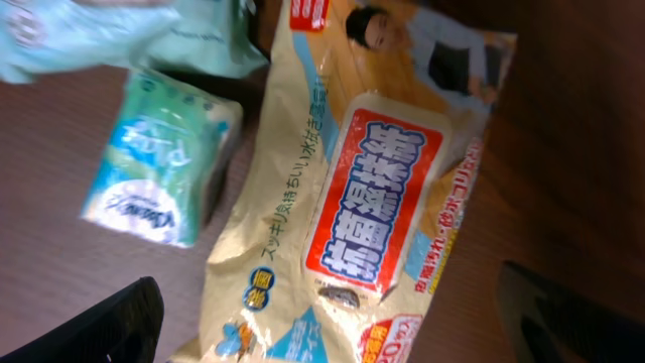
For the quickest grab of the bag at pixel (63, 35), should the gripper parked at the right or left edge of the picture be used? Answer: left
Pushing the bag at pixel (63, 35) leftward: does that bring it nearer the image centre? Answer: no
